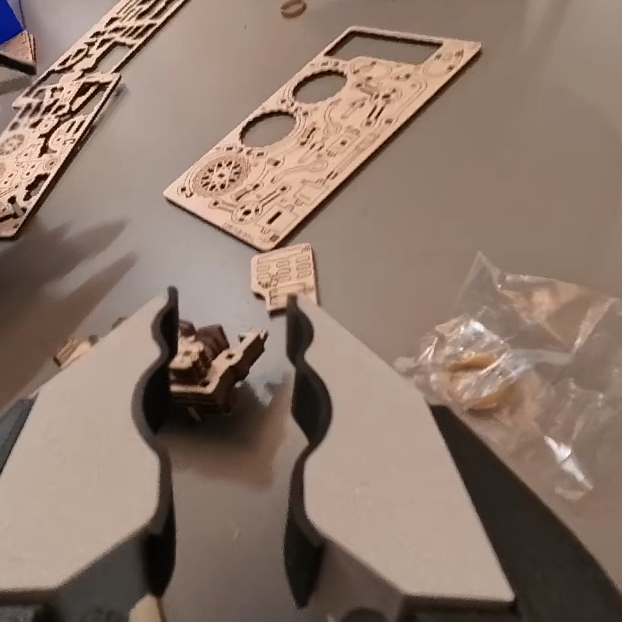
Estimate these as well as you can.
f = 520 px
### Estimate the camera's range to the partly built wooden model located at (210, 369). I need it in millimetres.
It's 179 mm away.

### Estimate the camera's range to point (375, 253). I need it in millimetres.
It's 230 mm away.

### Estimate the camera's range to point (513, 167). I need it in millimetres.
It's 241 mm away.

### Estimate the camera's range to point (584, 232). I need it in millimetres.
It's 212 mm away.

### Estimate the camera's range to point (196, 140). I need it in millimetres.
It's 319 mm away.

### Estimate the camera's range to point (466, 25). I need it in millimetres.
It's 317 mm away.

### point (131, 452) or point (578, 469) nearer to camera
Looks like point (131, 452).

